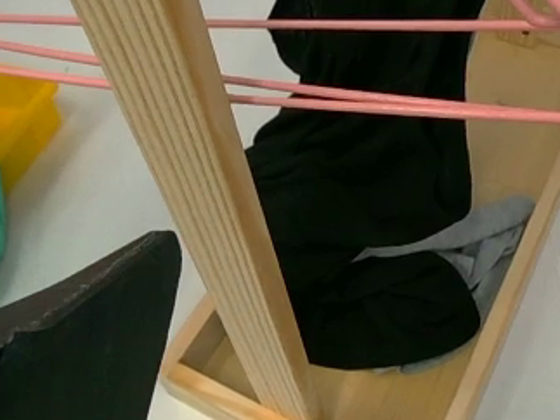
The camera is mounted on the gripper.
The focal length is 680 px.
Could you check whether the gripper is right or left of the black garment at (x=347, y=183) in this image?
a. left
b. right
Answer: b
After a forward step of 10 centimeters, would the gripper's fingertips sit short of the black garment at (x=347, y=183)?
a. No
b. Yes
Answer: b
